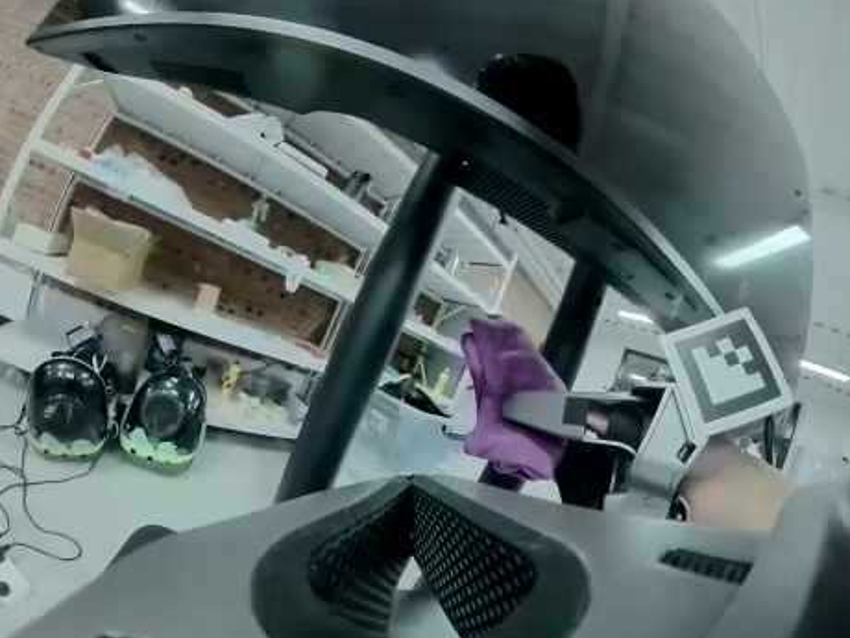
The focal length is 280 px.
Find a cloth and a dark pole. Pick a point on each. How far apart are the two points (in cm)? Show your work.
Cloth: pixel (503, 361), depth ≈ 22.6 cm
Dark pole: pixel (372, 328), depth ≈ 22.8 cm
Gap in the image plane ≈ 11.3 cm
Depth gap = 22.8 − 22.6 = 0.2 cm
Total distance = √(gap in the image plane² + depth gap²) = √(11.3² + 0.2²) = 11.3 cm
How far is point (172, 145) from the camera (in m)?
1.18
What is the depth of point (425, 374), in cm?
266.2
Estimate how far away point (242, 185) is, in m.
1.51
